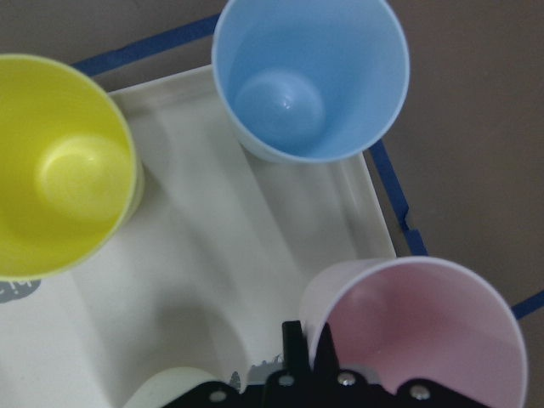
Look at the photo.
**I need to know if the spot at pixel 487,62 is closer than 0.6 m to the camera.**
yep

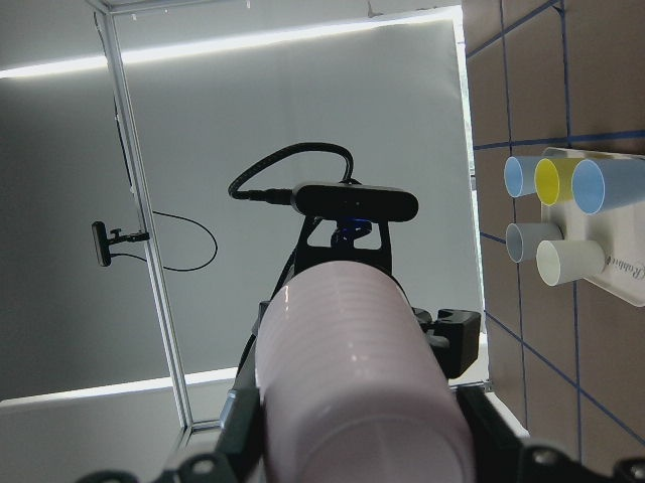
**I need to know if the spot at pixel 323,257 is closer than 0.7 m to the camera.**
yep

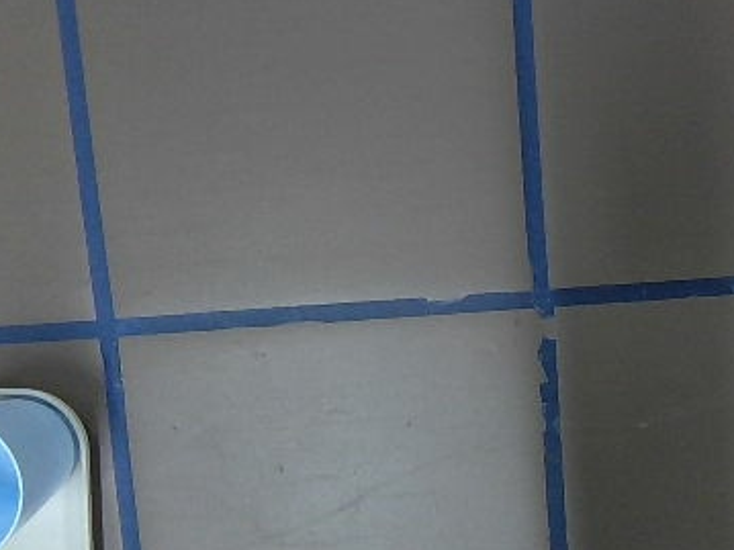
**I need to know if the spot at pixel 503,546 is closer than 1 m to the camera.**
yep

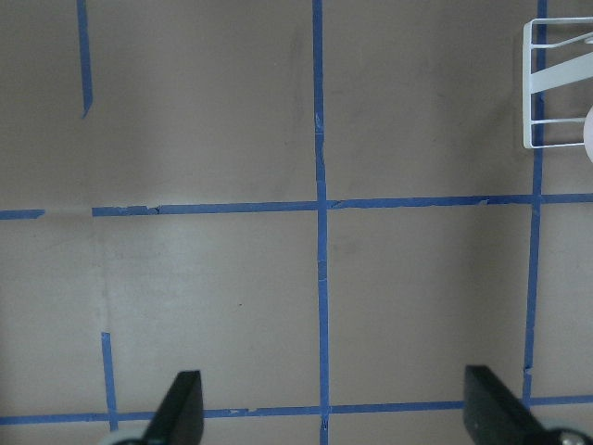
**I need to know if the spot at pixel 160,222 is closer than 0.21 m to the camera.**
nope

